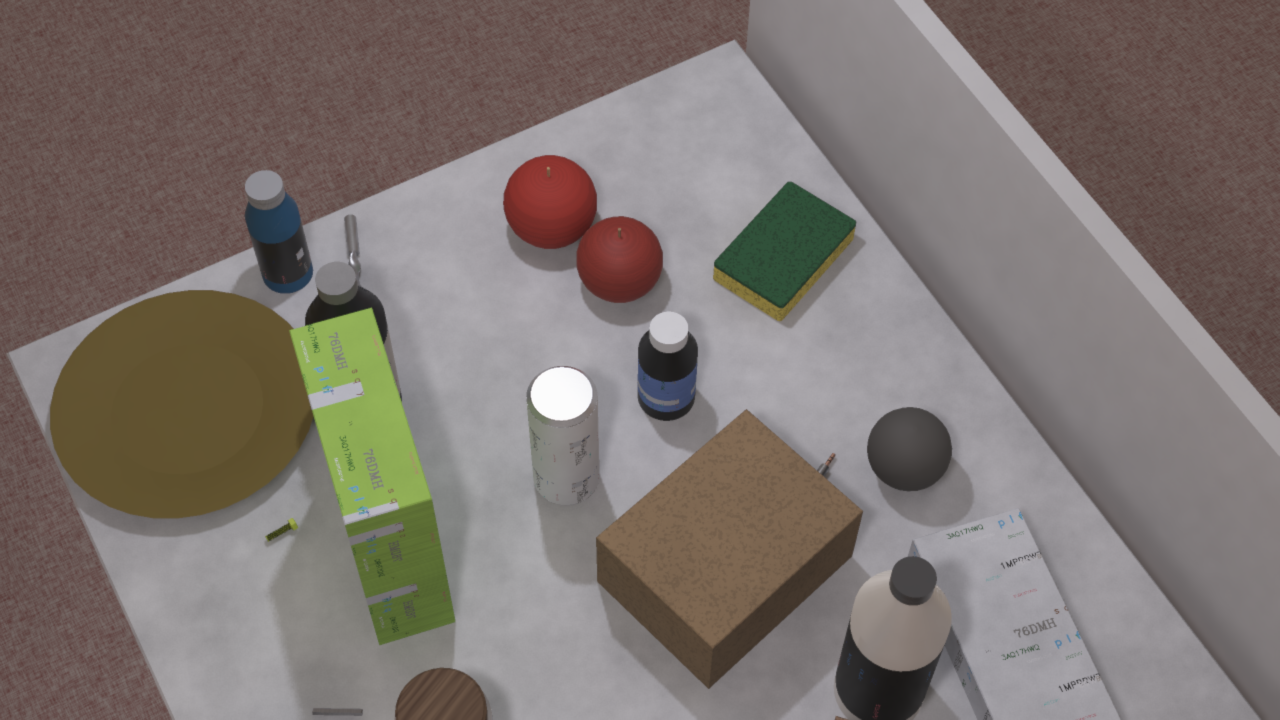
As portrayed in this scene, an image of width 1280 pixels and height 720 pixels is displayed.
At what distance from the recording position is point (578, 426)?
1364 millimetres

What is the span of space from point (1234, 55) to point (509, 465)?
1.863 meters

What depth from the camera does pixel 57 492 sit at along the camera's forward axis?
8.206 feet

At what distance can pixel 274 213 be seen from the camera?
1490 millimetres

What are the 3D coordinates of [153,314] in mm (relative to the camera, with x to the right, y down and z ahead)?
(-407, -38, 1546)

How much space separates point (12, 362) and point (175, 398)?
0.479 ft

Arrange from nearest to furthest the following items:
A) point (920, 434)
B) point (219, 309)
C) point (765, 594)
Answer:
point (765, 594) < point (920, 434) < point (219, 309)

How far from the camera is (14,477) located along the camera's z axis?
8.243 feet

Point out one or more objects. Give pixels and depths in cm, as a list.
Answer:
- bottle (892, 643): 125.0 cm
- box (375, 474): 125.1 cm

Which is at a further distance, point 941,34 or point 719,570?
point 941,34

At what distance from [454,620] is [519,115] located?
154.7 centimetres

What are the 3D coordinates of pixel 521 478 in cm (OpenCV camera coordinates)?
(-9.5, 9.5, 148.3)

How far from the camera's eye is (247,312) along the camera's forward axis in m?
1.547

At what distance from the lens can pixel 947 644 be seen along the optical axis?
140.2cm

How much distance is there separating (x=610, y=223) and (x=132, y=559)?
0.468m

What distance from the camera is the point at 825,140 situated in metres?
1.695

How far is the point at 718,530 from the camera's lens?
1371mm

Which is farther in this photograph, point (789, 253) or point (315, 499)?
point (789, 253)
